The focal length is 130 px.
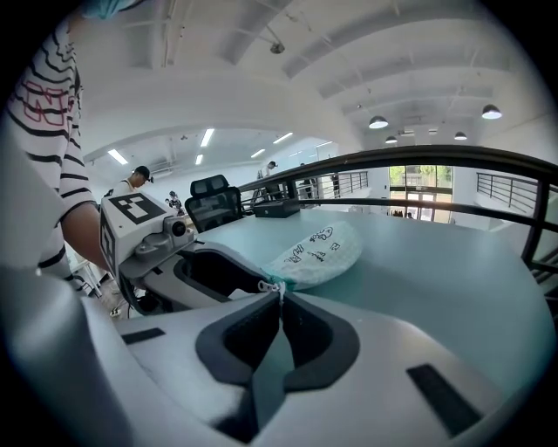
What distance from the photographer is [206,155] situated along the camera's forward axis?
477.1cm

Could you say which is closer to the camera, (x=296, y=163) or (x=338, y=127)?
(x=338, y=127)

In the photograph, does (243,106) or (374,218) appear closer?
(374,218)

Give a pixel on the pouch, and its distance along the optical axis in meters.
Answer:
[322,249], 0.224 meters

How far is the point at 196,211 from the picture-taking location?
43.66 inches

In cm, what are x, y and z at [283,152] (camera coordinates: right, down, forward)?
(15.1, -334.9, 554.2)

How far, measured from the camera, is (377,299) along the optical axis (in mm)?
158

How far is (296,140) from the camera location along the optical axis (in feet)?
16.694

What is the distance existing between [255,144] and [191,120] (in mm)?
4015

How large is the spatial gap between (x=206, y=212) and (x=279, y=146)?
5.590 metres

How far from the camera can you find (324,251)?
21.8 centimetres

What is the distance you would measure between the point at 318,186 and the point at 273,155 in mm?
2698

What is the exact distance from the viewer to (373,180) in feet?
18.004

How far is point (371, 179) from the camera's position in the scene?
18.139 feet

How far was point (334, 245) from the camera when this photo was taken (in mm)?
221

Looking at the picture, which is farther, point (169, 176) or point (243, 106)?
point (169, 176)

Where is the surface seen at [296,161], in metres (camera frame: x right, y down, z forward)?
(0.675, -2.822, 5.374)

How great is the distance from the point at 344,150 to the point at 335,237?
19.325ft
